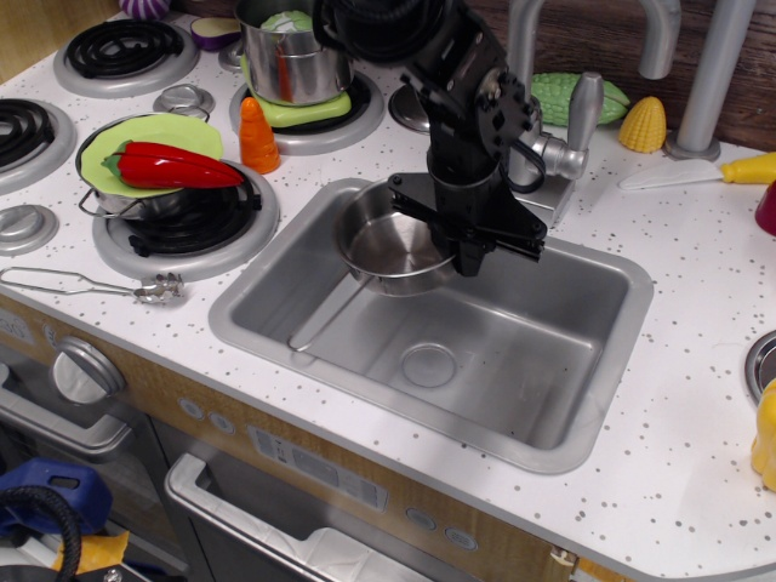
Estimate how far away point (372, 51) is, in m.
0.278
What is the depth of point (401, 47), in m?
0.259
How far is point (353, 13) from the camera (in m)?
0.248
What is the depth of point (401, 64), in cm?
27.3
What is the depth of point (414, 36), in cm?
26.3
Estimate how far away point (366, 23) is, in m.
0.245
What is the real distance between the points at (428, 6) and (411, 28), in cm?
1.2
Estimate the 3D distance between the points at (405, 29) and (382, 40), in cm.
0.9
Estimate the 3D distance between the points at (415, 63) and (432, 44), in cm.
0.9
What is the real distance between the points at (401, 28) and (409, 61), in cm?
1.9
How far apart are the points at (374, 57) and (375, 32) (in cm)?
3.1
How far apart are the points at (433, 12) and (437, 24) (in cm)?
0.5
